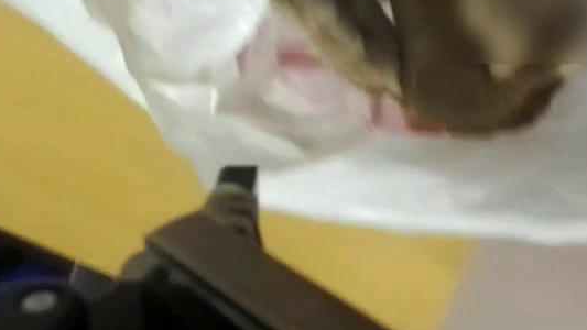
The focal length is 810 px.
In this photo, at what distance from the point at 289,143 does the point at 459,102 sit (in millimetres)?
67

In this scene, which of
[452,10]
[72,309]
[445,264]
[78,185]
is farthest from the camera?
[78,185]

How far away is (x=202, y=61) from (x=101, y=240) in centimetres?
62.2

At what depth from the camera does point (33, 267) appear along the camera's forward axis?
4.790 m

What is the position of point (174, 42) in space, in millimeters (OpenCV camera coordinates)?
(-37, -38, 250)

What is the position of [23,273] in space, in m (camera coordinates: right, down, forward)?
(-1.532, 0.608, 4.753)

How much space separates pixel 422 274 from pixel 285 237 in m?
0.112

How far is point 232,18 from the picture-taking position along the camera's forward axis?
24.7 centimetres

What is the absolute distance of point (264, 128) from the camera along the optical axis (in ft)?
0.872

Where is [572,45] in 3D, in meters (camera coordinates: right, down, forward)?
(0.074, -0.032, 0.209)

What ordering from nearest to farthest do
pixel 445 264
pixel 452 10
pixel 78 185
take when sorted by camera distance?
pixel 452 10 → pixel 445 264 → pixel 78 185

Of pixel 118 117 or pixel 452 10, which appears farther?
pixel 118 117

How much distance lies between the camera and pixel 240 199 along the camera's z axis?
14.0 cm

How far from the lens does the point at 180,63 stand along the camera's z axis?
0.254m

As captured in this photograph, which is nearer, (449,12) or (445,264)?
(449,12)

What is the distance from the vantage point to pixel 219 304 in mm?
104

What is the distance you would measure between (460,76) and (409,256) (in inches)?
14.26

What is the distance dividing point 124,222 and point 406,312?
29.0 cm

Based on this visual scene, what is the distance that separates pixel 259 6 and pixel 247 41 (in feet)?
0.042

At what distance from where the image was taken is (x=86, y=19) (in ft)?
0.786

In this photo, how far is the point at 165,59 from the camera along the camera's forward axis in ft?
0.830

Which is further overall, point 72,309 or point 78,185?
point 78,185

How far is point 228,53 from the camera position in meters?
0.253
